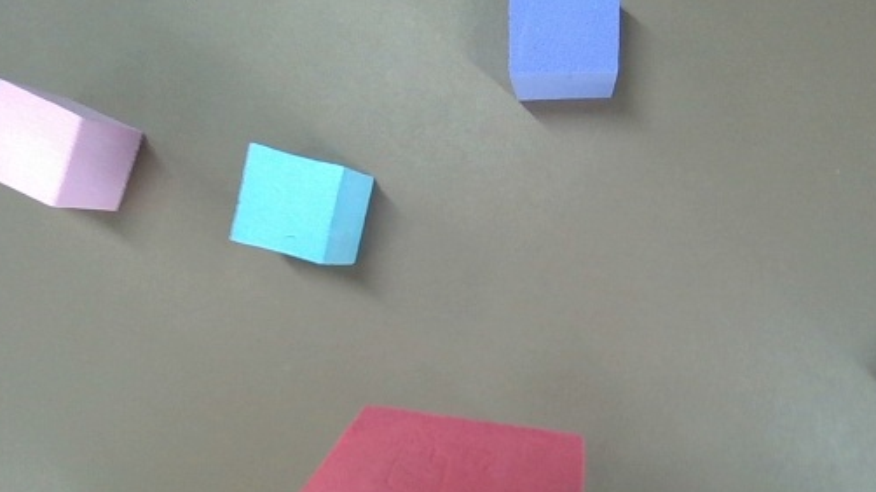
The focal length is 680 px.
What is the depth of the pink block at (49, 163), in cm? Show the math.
Actual size ~ 6.4 cm
Opposite edges: (38, 199), (70, 102)
Size in pixels = sqrt((70 - 38)**2 + (199 - 102)**2) = 102 px
Depth = focal length * actual size / size in pixels = 680 * 6.4 / 102 = 42.7 cm
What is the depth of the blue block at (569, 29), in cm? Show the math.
Actual size ~ 5.9 cm
Opposite edges: (510, 29), (618, 29)
Size in pixels = 618 - 510 = 108 px
Depth = focal length * actual size / size in pixels = 680 * 5.9 / 108 = 37.1 cm
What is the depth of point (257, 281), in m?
0.468
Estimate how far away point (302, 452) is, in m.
0.478
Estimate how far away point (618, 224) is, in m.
0.434
